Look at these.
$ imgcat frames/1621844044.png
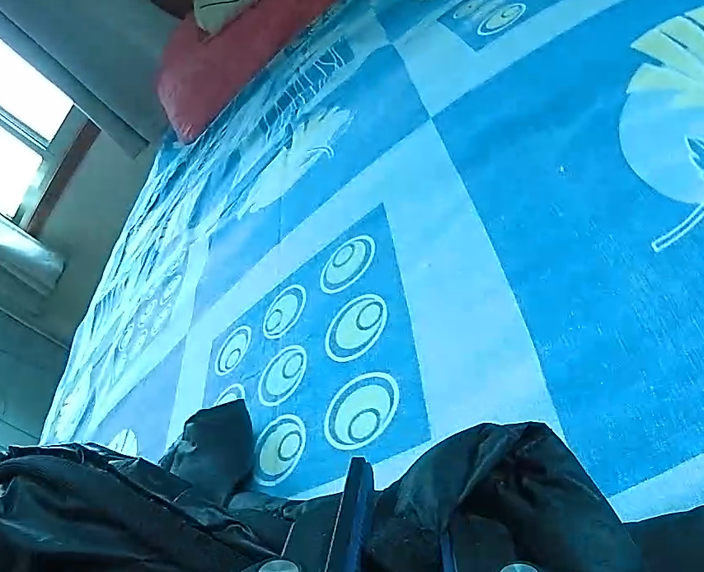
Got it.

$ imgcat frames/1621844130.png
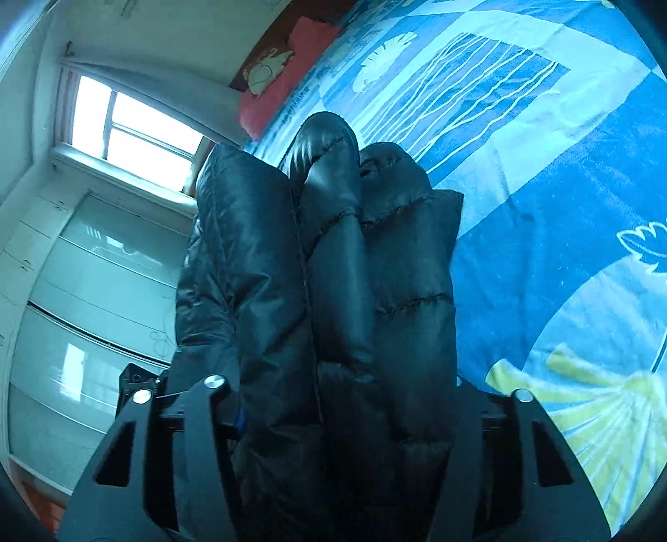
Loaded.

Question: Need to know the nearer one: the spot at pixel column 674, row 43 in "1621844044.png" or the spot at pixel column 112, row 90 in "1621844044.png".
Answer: The spot at pixel column 674, row 43 in "1621844044.png" sits closer.

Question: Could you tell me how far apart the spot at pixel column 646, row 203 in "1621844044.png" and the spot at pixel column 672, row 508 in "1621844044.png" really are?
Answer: Close to 0.096 metres.

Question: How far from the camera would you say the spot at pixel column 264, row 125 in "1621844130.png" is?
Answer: 1.186 metres from the camera.

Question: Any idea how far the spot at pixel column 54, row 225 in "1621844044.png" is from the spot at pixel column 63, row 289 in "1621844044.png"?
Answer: Roughly 0.343 metres in a straight line.

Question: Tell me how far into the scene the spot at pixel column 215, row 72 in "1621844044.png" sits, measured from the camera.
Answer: Close to 1.070 metres.

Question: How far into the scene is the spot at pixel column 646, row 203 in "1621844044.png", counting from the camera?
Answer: About 0.142 metres.

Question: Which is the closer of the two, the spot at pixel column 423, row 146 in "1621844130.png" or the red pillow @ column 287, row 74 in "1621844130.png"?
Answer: Pretty sure it's the spot at pixel column 423, row 146 in "1621844130.png".

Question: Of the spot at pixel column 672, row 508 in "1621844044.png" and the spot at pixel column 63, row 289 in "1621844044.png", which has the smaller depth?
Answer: The spot at pixel column 672, row 508 in "1621844044.png" sits closer.

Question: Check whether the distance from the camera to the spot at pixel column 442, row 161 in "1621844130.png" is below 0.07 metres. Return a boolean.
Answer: false

